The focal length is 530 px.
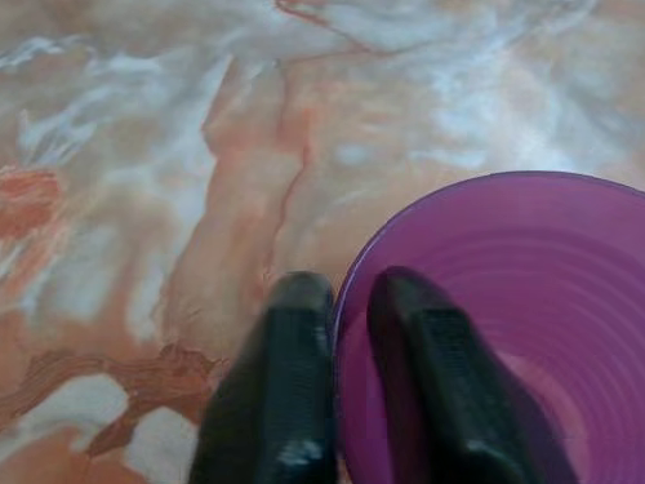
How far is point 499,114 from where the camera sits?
229 millimetres

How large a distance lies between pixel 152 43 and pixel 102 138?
6.9 centimetres

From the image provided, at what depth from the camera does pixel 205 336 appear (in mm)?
181

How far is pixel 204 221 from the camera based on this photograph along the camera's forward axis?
0.683 feet

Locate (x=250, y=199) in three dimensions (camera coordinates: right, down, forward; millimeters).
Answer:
(-29, -17, 213)

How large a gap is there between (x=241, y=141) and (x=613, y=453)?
0.18 metres

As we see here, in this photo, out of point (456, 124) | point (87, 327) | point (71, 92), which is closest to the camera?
point (87, 327)

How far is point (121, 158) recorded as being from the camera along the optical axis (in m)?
0.23

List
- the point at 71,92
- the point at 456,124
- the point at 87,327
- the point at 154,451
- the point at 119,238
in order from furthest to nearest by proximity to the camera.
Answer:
the point at 71,92
the point at 456,124
the point at 119,238
the point at 87,327
the point at 154,451

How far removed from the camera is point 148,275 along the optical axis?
19.6 centimetres

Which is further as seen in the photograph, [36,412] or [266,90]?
[266,90]

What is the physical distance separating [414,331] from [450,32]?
0.23 meters

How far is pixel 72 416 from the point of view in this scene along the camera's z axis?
0.554 ft

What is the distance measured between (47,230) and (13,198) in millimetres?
28

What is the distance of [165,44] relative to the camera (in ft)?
0.90

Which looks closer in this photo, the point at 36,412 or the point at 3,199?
the point at 36,412

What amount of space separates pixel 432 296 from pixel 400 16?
228 millimetres

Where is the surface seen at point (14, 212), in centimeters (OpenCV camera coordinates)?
(-13.1, -1.3, 21.9)

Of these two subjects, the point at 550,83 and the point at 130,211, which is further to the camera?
the point at 550,83

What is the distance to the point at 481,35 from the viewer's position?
0.26 m

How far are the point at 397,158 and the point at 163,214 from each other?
0.10m

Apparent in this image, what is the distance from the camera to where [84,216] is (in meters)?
0.21

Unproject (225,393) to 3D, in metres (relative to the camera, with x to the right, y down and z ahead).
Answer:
(-0.013, 0.020, 0.069)
